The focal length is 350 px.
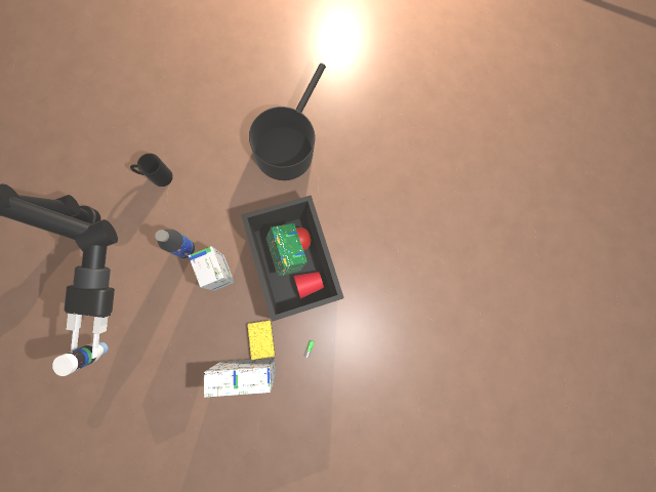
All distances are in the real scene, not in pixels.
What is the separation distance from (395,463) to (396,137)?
103.3 cm

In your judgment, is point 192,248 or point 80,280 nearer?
point 80,280

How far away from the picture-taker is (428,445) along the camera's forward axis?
1.053 meters

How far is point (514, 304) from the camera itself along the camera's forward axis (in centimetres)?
115.2

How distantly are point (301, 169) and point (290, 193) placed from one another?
87 millimetres

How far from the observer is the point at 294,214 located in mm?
1079

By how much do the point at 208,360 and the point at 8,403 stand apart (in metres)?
0.549

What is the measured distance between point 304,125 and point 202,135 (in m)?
0.345

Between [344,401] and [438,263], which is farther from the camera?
[438,263]

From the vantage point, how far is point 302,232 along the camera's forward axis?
1067 mm

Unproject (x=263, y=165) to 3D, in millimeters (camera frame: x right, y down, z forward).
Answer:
(-196, -247, 1083)

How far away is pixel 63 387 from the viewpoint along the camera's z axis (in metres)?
1.003

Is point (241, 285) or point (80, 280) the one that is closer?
point (80, 280)

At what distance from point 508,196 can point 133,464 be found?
1422 mm

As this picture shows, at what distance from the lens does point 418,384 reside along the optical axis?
42.60 inches

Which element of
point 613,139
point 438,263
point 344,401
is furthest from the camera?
point 613,139

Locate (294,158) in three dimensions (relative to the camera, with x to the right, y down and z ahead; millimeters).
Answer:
(-111, -293, 1180)

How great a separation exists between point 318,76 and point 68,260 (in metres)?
0.946

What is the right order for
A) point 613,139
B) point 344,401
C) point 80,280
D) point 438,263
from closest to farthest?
point 80,280
point 344,401
point 438,263
point 613,139

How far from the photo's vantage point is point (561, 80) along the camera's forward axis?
132.5 cm

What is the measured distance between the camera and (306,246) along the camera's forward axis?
107.8 centimetres

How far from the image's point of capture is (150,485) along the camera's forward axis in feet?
3.202

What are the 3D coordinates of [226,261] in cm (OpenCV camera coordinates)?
(-31.5, 4.9, 109.1)
